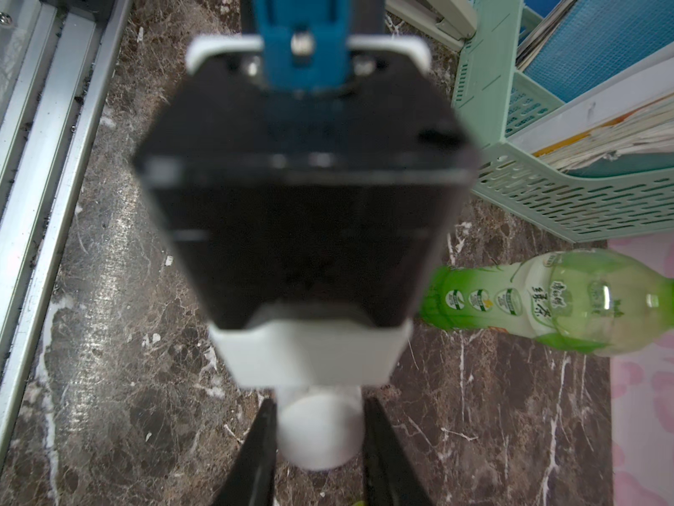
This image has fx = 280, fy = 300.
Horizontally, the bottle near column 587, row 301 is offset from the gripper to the right.
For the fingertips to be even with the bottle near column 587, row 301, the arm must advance 8 cm.
